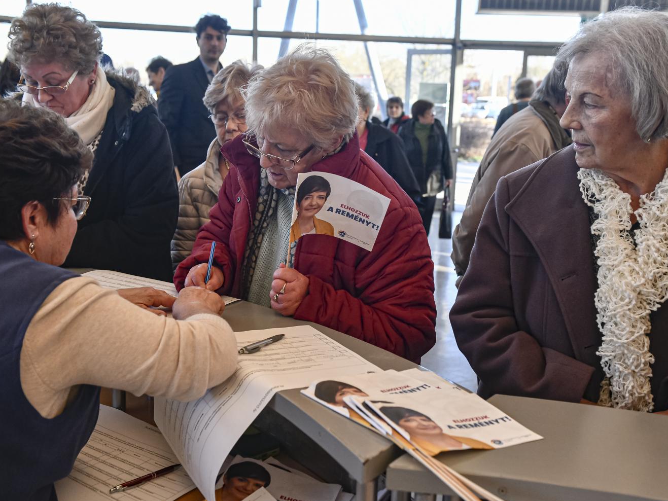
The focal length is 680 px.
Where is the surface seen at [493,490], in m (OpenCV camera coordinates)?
(0.23, 0.34, 0.97)

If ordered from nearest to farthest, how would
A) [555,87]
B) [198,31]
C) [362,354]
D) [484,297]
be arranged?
[362,354]
[484,297]
[555,87]
[198,31]

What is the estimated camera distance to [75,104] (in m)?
2.50

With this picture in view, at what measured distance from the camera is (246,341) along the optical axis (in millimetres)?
1492

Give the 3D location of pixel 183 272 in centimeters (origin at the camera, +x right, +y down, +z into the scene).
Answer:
(-47, 7, 212)

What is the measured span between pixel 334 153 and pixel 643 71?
81 centimetres

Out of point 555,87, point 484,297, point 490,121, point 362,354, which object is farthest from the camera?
point 490,121

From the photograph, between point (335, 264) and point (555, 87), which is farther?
point (555, 87)

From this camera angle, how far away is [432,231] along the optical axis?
28.7ft

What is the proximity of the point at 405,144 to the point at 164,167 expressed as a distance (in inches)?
206

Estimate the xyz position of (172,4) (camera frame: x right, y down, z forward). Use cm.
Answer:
(-207, -314, 868)

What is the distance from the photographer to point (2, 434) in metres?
1.14

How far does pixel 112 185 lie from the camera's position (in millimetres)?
2513

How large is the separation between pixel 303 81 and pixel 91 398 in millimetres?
1013

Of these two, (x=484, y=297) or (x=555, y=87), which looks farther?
(x=555, y=87)

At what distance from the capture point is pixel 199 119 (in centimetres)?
482

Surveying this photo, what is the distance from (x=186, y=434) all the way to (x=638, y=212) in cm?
116

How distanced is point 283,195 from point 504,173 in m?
1.14

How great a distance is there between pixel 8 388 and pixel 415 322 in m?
1.02

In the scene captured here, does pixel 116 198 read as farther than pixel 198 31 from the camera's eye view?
No

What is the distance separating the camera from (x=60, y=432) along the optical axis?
121 centimetres

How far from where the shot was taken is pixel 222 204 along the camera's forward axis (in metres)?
2.24

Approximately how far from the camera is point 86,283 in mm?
1182
